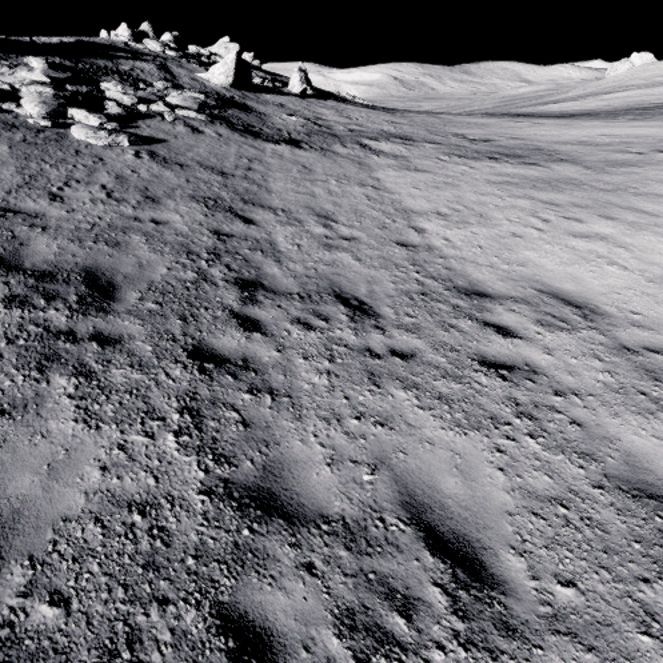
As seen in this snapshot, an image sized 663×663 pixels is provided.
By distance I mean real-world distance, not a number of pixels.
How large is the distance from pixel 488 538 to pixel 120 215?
28.4 feet

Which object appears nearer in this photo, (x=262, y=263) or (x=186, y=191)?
(x=262, y=263)

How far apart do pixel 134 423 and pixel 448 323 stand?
5.05m

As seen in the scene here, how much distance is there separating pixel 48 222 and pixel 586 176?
15.6 m

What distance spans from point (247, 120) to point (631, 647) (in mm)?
20362

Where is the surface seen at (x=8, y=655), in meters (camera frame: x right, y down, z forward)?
(-2.18, 2.18, 2.83)

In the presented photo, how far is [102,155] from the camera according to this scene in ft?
37.2

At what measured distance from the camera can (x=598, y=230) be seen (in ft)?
35.1

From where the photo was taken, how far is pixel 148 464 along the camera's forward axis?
4.19 meters

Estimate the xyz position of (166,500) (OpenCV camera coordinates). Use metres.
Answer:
(-1.55, 1.57, 3.95)

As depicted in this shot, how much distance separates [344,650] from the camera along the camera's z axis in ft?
10.9

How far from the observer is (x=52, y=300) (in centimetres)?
593

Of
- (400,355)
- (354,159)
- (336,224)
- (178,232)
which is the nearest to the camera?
(400,355)

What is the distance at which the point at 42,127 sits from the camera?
1217 cm

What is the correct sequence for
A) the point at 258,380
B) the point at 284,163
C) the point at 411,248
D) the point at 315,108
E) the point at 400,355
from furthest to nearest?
the point at 315,108
the point at 284,163
the point at 411,248
the point at 400,355
the point at 258,380

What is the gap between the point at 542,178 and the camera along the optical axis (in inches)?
564

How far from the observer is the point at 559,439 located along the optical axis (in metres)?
5.46

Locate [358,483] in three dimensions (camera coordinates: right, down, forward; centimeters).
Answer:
(25, 155, 452)

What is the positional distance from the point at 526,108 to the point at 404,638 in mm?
60235

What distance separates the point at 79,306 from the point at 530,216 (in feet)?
34.9

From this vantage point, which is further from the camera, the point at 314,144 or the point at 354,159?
the point at 314,144

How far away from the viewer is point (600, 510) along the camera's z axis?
472 cm
